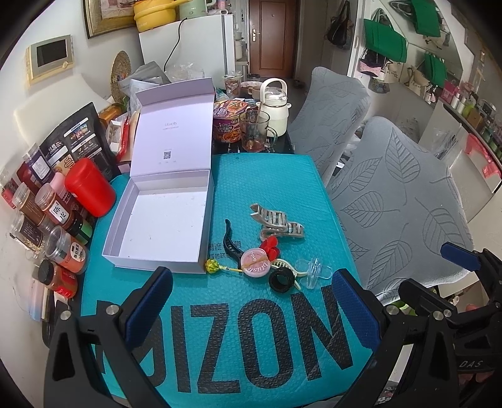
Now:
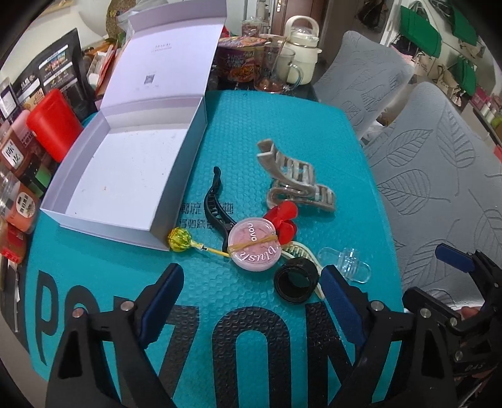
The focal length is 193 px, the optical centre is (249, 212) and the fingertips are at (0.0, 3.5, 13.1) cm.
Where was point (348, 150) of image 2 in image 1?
[314, 191]
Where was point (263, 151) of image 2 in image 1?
[253, 211]
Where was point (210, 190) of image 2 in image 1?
[225, 234]
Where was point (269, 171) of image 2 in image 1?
[258, 221]
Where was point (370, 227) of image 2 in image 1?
[332, 242]
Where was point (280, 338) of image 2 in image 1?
[278, 316]
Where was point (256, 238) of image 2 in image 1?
[255, 259]
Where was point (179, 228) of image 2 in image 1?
[211, 259]
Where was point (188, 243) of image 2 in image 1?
[217, 267]
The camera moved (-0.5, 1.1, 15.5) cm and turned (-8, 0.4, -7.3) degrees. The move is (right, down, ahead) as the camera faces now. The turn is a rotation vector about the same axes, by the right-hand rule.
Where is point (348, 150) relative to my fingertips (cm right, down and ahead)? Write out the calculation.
Same point in image 1: (314, 191)
Lens distortion: too large to triangulate
Estimated depth: about 28.5 cm
Right of the camera: about 16.7 cm
Down from the camera: about -10.5 cm
Offset = (right, down, depth) - fingertips = (16.7, -10.5, 28.5) - (0.0, 3.5, 13.1) = (16.7, -14.0, 15.4) cm
Is that point where the fingertips would close? no
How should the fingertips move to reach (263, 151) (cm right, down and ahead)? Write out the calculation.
Same point in image 1: (253, 211)
Lens distortion: small
With the camera's turn undone = (253, 211) rotated by (8, -0.4, 7.3) degrees = (254, 184)
Parallax in y = 184 - 151 = 33 px
Pixels from centre = 184 - 212 = -28 px
Depth = (focal length * move down - pixels from centre * move ahead) / parallax = (193 * 1.1 - (-28) * 15.5) / 33 = (212.3 - (-434)) / 33 = 646.3 / 33 = 19.6 cm
Right of the camera: about 1.4 cm
Down from the camera: about -6.4 cm
Offset = (right, down, depth) - fingertips = (1.4, -6.4, 19.6) - (0.0, 3.5, 13.1) = (1.4, -9.9, 6.5) cm
Is that point where the fingertips would close? no
